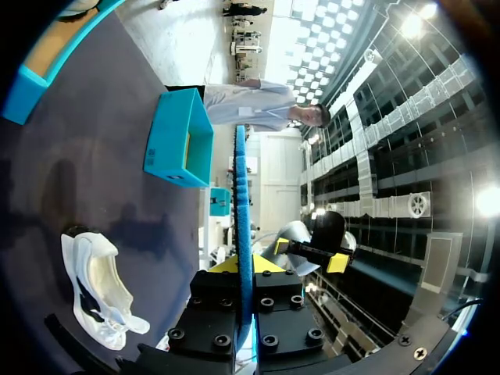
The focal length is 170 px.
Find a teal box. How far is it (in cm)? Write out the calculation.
Location: (219, 195)
Opposite edges: (219, 187), (219, 216)
Span in the image = 216 − 187 = 29 px
Real span ≈ 28.9 cm
Depth = focal length × real span / span in the image = 170 × 28.9 / 29 = 169.4 cm
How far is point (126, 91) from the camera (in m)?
0.282
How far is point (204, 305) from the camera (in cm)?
6.6
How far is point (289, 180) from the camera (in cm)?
743.7
